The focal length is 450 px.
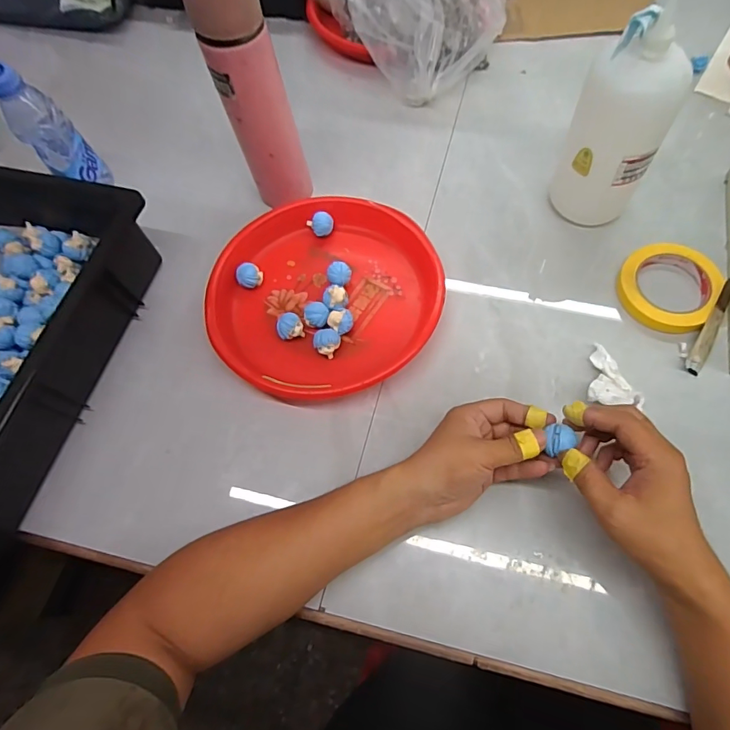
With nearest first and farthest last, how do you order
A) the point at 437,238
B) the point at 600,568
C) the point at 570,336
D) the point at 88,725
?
the point at 88,725
the point at 600,568
the point at 570,336
the point at 437,238

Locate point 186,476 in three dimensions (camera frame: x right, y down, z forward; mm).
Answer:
(-175, 113, 462)

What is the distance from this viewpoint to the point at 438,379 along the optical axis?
0.475 meters

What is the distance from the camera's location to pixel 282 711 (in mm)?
967

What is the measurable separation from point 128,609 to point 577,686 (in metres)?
0.366

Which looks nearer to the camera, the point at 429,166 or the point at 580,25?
the point at 429,166

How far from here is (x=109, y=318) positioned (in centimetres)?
50.8

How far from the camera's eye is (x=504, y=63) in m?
0.669

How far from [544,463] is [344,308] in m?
0.266

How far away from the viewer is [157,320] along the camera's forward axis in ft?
1.803

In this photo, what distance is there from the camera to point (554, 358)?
0.468m

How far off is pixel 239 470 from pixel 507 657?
0.988ft

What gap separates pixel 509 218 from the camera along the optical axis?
0.551 meters

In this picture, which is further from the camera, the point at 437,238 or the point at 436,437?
the point at 437,238

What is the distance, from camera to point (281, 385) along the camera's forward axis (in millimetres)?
456

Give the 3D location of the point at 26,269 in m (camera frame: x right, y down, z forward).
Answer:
(-0.369, -0.103, 0.541)

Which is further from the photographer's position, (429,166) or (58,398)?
(429,166)

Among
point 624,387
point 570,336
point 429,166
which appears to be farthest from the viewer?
point 429,166

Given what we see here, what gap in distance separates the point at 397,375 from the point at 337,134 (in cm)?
37.8

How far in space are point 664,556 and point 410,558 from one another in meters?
0.206

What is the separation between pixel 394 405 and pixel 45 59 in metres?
0.826

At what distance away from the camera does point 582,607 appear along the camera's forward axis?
36.6 cm

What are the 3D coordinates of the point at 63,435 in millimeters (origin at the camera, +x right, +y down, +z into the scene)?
(-302, 74, 484)
